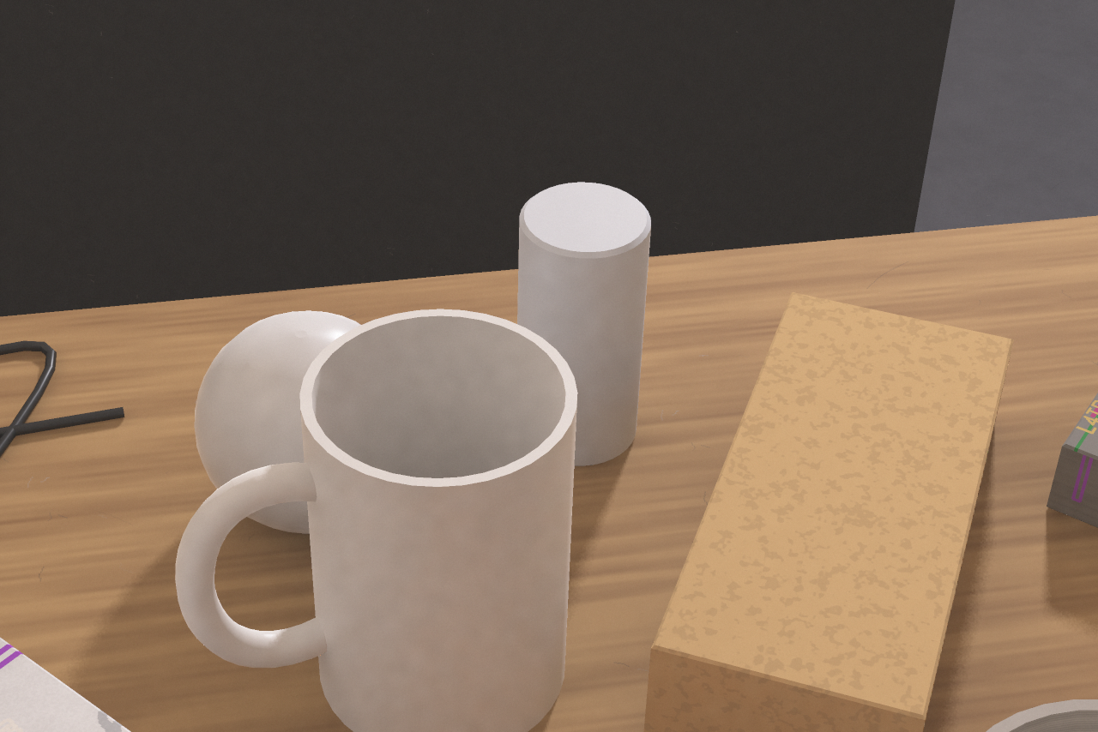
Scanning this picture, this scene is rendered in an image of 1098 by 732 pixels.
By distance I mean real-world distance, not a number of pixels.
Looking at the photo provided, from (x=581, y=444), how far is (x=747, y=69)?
1.685 feet

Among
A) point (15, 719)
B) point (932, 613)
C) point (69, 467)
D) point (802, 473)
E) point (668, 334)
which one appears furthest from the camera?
point (668, 334)

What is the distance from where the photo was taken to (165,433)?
2.034 feet

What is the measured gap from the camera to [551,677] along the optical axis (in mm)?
525

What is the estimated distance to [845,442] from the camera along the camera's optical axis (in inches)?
22.45

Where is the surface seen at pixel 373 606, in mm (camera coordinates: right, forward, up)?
(-45, 487, -61)

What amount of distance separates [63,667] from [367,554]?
0.391 ft

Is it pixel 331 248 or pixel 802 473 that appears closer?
pixel 802 473

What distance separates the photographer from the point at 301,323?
1.834 feet

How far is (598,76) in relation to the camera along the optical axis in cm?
105.6

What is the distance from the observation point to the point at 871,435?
573 millimetres

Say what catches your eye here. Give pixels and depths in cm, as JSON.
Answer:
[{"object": "cylinder", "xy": [589, 302], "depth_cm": 57.0}, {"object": "box", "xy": [833, 531], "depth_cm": 54.1}]

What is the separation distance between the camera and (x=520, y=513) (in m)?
0.47

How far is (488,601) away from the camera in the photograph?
484 millimetres

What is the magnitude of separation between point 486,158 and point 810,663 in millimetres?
615

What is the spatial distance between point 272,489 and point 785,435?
17.0 centimetres

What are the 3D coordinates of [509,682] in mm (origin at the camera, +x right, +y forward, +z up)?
(-10, 508, -84)

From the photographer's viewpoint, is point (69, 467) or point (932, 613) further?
point (69, 467)
